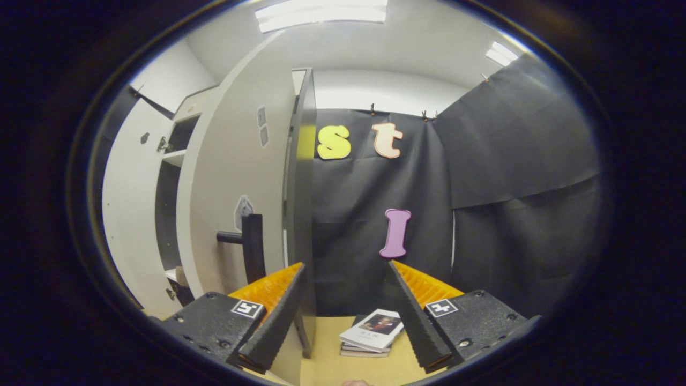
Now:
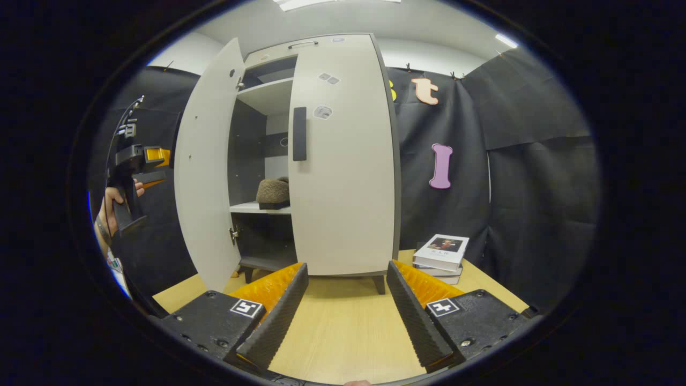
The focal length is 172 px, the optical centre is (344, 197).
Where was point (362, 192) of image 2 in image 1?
hidden
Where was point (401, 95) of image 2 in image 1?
[357, 147]
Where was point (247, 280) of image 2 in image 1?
hidden
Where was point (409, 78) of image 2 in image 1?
[370, 123]
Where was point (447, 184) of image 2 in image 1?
[401, 252]
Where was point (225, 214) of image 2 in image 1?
[162, 276]
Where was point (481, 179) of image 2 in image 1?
[443, 243]
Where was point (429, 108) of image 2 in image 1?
[388, 163]
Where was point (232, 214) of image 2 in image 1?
[167, 278]
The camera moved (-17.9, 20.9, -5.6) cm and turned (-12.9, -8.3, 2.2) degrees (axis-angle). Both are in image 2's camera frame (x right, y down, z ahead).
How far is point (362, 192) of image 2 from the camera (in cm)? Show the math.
In image 1: hidden, so can't triangulate
Depth: about 39.2 cm
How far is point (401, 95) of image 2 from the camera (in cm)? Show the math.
In image 1: (357, 147)
Lens distortion: too large to triangulate
Depth: about 82.8 cm
